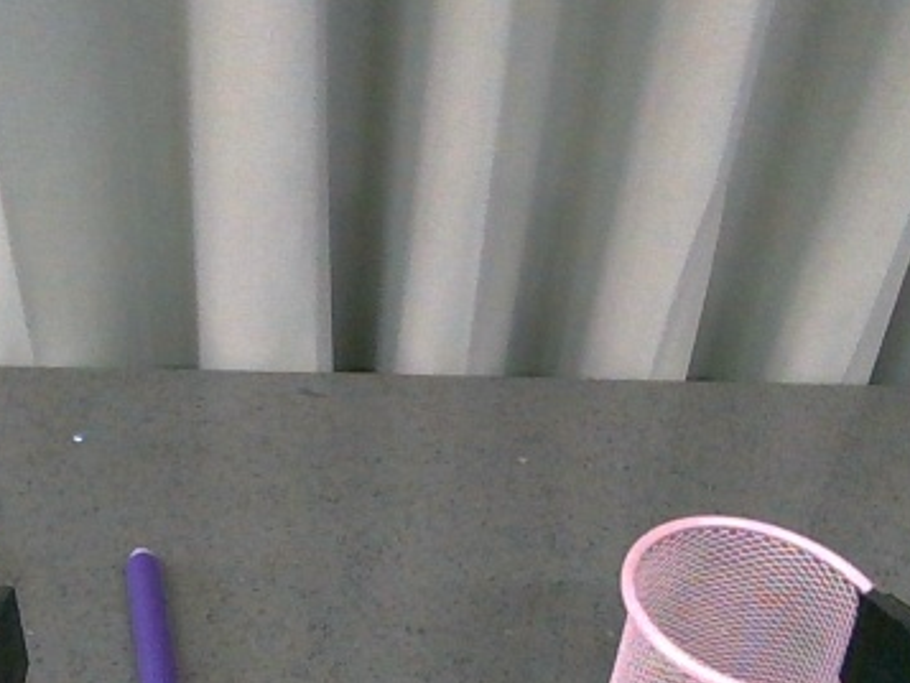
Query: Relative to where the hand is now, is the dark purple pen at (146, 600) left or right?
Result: left
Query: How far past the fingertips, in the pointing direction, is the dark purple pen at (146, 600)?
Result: 0.274 m
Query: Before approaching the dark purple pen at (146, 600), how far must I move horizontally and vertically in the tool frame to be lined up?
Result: left: 0.090 m / down: 0.227 m
